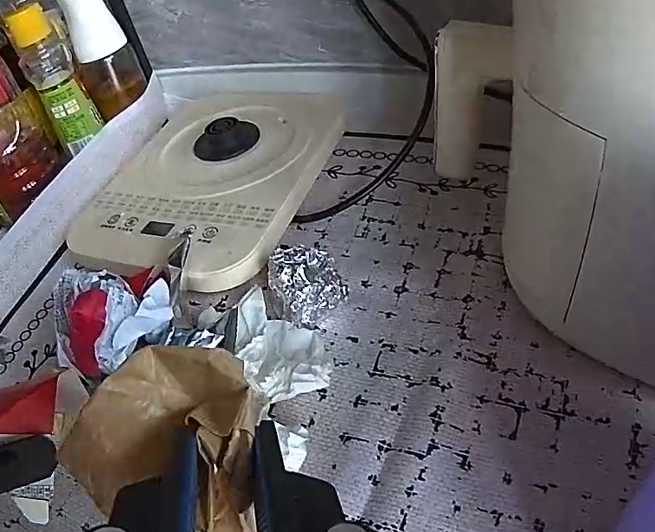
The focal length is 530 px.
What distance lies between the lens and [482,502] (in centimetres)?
22.9

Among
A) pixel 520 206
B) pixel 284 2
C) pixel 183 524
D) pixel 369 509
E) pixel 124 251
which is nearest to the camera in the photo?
pixel 183 524

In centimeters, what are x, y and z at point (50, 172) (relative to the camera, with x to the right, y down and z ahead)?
(-24.8, -9.0, 43.3)

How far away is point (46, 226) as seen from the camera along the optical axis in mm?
412

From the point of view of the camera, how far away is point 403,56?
40.7 cm

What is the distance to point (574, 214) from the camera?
8.67 inches

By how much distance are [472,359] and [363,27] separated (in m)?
0.285

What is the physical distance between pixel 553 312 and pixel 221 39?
0.382 meters

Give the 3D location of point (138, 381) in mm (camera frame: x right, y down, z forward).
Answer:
(-46, 28, 122)

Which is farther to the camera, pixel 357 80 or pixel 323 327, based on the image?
pixel 357 80

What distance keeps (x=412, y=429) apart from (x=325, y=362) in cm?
6.2

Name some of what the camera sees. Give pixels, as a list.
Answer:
- crumpled brown paper bag (166, 409)

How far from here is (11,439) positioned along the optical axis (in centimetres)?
17.8

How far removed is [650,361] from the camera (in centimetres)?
23.5

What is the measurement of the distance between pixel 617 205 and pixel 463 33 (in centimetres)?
14.5

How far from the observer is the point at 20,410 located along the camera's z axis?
0.183 meters

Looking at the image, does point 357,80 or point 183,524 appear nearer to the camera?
point 183,524

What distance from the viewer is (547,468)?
235mm
